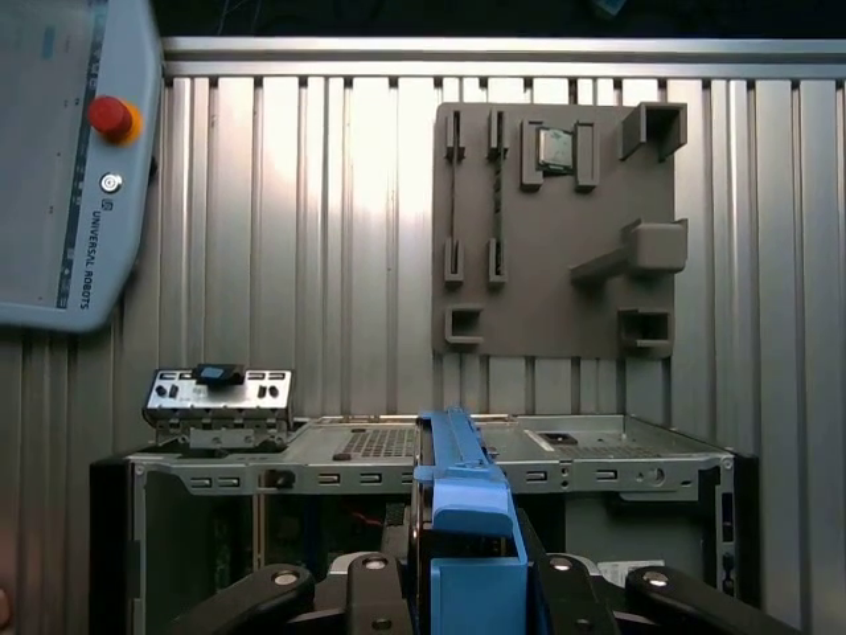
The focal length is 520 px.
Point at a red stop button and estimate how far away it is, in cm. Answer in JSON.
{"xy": [110, 118], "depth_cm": 40.1}
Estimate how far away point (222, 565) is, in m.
0.426
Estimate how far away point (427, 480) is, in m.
0.140
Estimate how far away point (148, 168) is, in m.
0.429
